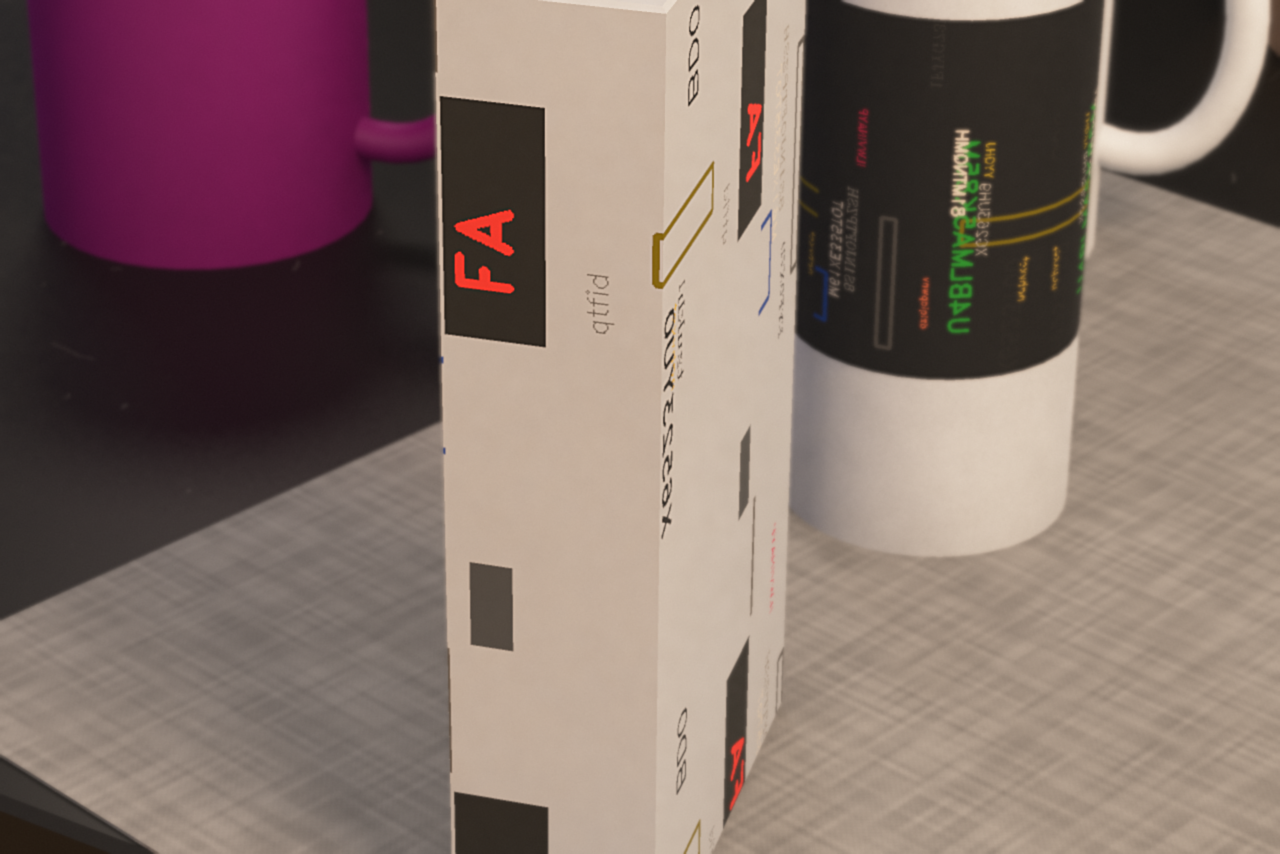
Q1. How far does the spot at pixel (777, 674) lie from the point of view of this shot? Reply in plain English.
A1. I'd say 60.3 centimetres.

Q2. Who's farther from the camera here, the spot at pixel (687, 212) or the spot at pixel (916, 51)? Reply in plain English.
A2. That would be the spot at pixel (916, 51).

Q3. State how much farther from the camera the spot at pixel (869, 359) is than the spot at pixel (554, 235). Reply in plain English.
A3. 16.7 centimetres behind.

Q4. Between the spot at pixel (916, 51) and the spot at pixel (938, 313), how far is it? Reply in plain English.
A4. Just about 5.4 centimetres.

